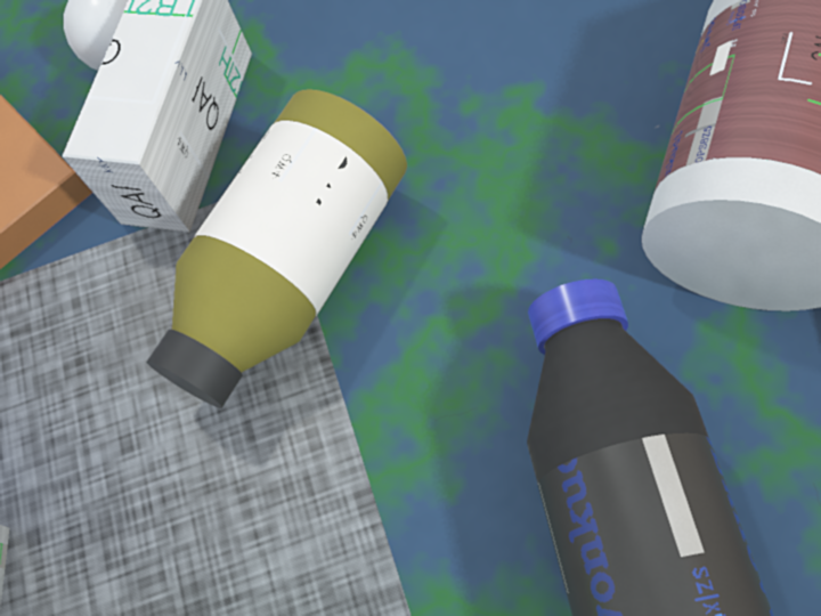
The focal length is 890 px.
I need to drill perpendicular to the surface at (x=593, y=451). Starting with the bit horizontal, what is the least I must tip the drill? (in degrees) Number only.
66

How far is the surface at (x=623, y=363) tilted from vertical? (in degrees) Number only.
59

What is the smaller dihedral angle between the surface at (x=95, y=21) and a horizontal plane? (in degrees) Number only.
36

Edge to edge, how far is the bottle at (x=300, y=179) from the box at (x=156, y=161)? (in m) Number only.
0.025

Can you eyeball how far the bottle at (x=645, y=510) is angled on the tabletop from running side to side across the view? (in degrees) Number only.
79

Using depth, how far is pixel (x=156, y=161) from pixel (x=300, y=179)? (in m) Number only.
0.062

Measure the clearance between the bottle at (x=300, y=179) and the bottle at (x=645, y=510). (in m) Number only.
0.068

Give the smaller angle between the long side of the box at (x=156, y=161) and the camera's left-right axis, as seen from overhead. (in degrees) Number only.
78

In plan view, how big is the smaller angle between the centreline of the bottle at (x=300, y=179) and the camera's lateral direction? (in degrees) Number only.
61

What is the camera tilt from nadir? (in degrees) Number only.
26

